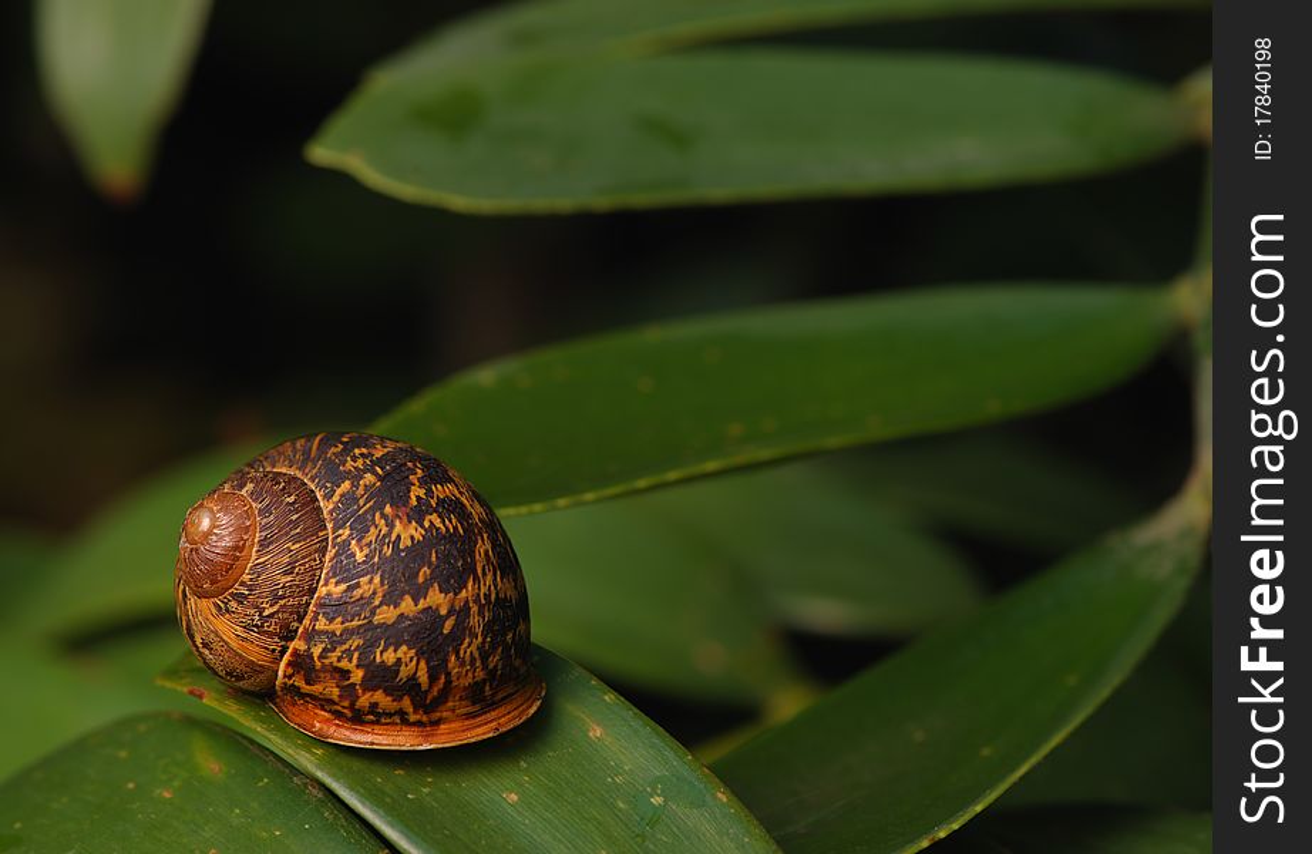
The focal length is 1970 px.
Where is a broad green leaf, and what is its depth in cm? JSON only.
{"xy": [734, 125], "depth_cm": 19.4}
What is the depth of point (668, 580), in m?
0.218
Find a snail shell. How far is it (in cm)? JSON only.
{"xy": [359, 595], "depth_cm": 14.5}
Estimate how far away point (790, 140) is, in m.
0.192
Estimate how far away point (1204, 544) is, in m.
0.170
